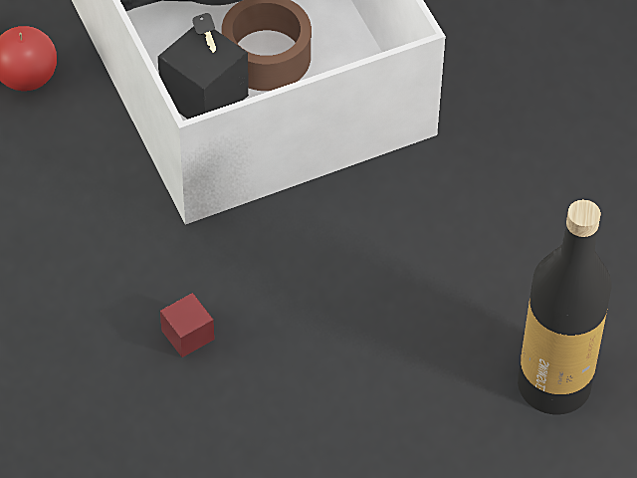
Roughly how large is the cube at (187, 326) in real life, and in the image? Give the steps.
Physical span ≈ 5.2 cm
Endpoints: (175, 303), (199, 346)
Span in the image = √((199 - 175)² + (346 - 303)²) = 49 px
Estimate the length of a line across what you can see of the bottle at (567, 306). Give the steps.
Physical span ≈ 7.5 cm
Endpoints: (529, 299), (605, 314)
Span in the image = √((605 - 529)² + (314 - 299)²) = 77 px
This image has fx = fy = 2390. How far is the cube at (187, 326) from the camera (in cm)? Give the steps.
Depth = focal length × physical span / span in the image = 2390 × 5.2 / 49 = 253.6 cm
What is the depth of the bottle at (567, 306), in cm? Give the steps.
Depth = focal length × physical span / span in the image = 2390 × 7.5 / 77 = 232.8 cm
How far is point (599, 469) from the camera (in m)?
2.396
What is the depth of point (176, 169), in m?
2.506
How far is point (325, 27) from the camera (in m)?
2.717
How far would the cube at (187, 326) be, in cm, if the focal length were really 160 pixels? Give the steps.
Depth = focal length × physical span / span in the image = 160 × 5.2 / 49 = 17.0 cm
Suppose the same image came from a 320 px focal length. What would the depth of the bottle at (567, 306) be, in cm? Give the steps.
Depth = focal length × physical span / span in the image = 320 × 7.5 / 77 = 31.2 cm
